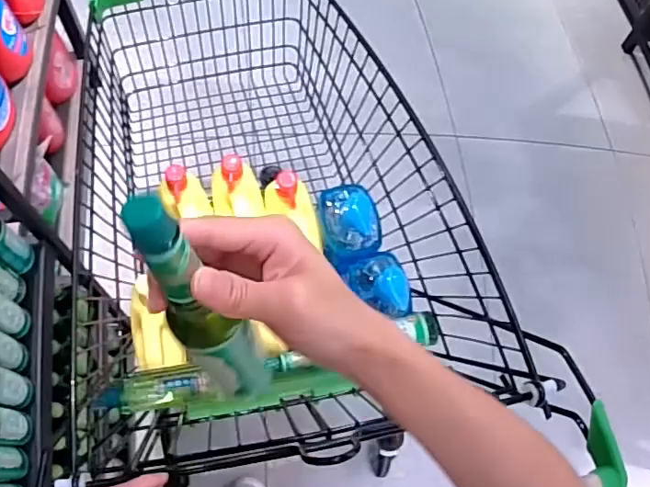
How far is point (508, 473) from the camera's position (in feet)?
1.046

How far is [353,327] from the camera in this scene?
304 mm

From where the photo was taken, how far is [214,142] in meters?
1.021

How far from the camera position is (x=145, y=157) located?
3.261ft

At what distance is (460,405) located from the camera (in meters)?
0.327

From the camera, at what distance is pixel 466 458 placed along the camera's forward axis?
32.6 cm

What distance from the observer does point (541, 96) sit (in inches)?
72.32
